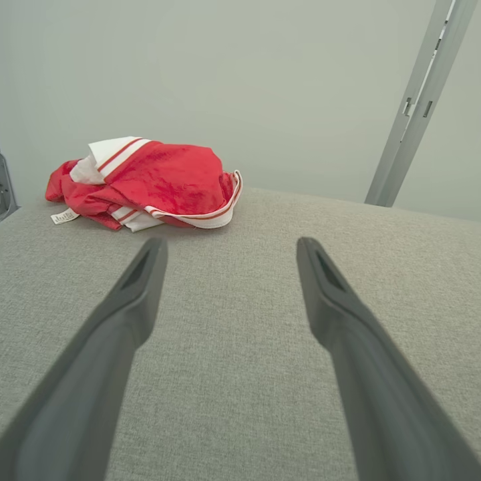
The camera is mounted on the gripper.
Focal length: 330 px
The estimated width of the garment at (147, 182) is 101 mm.
